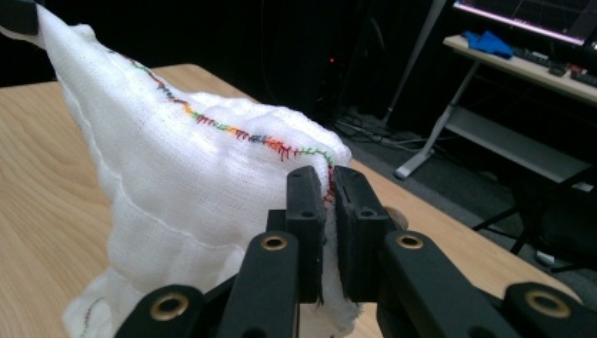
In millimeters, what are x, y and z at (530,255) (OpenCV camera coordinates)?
(1110, 417, 1475)

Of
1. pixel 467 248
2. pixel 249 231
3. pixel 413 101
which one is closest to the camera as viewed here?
pixel 249 231

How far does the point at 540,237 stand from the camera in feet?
3.14

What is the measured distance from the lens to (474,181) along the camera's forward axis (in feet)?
6.52

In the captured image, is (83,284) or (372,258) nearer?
(372,258)

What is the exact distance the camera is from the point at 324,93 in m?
1.79

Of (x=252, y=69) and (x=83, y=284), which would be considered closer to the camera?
(x=83, y=284)

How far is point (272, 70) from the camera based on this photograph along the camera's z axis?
1647mm

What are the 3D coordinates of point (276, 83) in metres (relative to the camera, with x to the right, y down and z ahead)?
(-0.120, -0.465, 1.684)

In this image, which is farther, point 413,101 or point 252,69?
point 413,101

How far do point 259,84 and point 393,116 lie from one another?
1032mm

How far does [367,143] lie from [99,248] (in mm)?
1891

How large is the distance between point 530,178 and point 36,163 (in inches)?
57.04

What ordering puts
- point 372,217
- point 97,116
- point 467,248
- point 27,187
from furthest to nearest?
point 467,248, point 27,187, point 97,116, point 372,217

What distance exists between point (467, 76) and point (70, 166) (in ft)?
5.97

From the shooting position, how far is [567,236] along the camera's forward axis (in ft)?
3.05

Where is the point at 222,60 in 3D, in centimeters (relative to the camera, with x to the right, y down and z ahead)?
(-38.7, -54.9, 156.6)

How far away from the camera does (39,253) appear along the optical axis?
0.28 metres

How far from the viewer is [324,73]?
1630 mm

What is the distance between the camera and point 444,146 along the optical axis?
2101mm

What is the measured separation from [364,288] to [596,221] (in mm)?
1346

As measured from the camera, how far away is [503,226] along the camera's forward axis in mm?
1682

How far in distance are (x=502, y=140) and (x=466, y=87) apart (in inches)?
14.51
